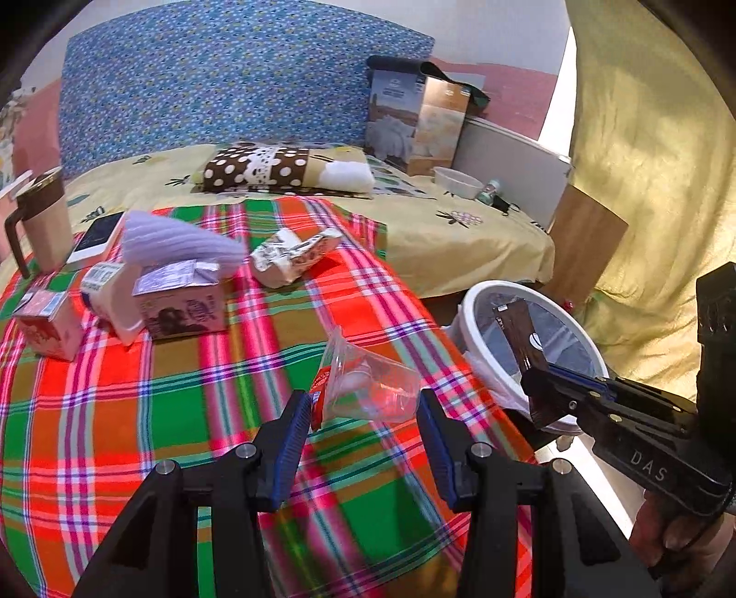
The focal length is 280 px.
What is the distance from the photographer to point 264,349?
0.688 feet

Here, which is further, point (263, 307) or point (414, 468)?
point (263, 307)

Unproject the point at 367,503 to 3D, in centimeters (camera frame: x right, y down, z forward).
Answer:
(0.1, 10.5, 14.1)

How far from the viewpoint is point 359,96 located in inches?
43.98

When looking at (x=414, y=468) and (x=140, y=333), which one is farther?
(x=140, y=333)

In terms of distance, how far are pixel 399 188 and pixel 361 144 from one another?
664mm

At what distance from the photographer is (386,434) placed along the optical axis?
7.02 inches

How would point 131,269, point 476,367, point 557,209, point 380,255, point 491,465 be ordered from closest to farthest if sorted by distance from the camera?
point 491,465 → point 131,269 → point 476,367 → point 380,255 → point 557,209

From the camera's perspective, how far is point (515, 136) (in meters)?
0.91

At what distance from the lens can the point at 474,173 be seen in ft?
3.87

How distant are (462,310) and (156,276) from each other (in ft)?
1.00

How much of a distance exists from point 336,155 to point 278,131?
2.166ft

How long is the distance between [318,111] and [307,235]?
122.1 cm

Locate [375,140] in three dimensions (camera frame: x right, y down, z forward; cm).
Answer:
(5.2, -92.0, 122.2)

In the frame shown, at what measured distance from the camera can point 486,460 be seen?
2.74 inches

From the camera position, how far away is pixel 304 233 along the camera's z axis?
0.34 m

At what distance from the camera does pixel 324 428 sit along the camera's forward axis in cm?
17.4
